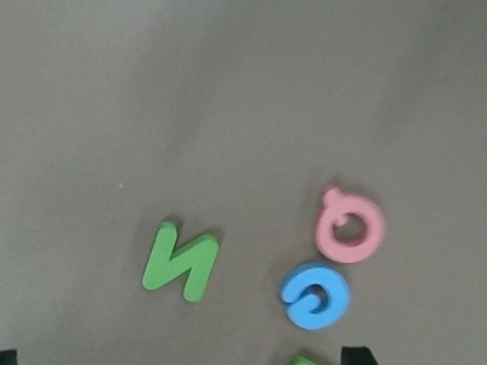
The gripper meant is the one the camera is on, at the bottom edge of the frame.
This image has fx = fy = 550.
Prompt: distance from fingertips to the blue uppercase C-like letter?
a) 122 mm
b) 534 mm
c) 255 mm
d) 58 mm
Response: a

